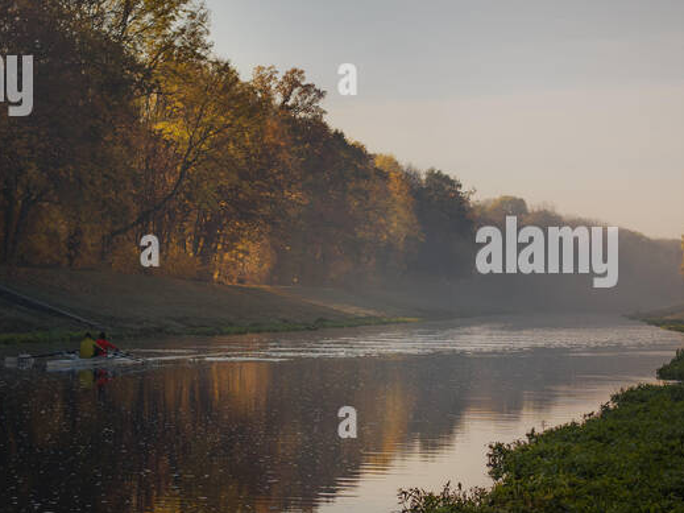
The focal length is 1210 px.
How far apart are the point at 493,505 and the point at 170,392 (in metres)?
23.1

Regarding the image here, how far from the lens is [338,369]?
54.8 metres

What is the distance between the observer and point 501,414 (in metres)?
36.0

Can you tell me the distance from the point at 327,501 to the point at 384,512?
1475 millimetres

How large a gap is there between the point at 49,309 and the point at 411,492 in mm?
58007

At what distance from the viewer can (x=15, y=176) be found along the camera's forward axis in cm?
8189

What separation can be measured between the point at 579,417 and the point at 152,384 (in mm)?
17139

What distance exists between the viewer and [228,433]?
30797 millimetres

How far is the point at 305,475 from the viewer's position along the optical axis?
2451cm

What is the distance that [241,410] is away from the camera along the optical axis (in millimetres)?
36237

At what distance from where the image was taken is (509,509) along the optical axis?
1917cm

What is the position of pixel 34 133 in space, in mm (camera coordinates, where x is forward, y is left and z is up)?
(80080, 18780, 7541)

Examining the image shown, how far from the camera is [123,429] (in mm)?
31424

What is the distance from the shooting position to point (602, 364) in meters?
59.2

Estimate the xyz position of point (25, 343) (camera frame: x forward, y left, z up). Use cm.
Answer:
(6586, 1606, -459)

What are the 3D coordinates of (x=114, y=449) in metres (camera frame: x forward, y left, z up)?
(27.82, 4.97, -4.30)

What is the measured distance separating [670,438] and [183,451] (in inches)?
421
